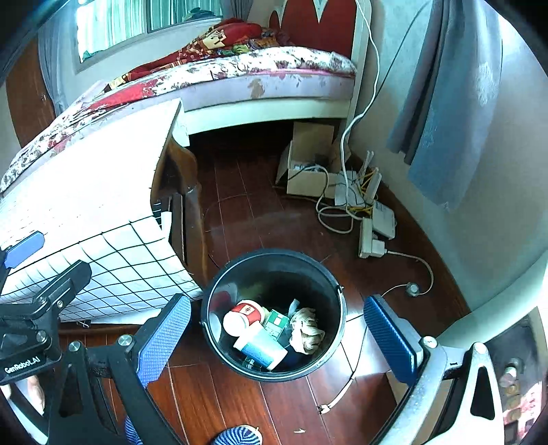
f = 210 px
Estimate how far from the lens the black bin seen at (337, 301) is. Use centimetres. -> Estimated at 33.6 centimetres.
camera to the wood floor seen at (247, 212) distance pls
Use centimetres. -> Close to 78.5 centimetres.
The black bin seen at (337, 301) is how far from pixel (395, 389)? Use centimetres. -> ~37.0 centimetres
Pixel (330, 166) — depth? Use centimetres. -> About 87.1 centimetres from the camera.
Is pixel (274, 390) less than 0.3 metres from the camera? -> No.
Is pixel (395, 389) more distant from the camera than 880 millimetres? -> No.
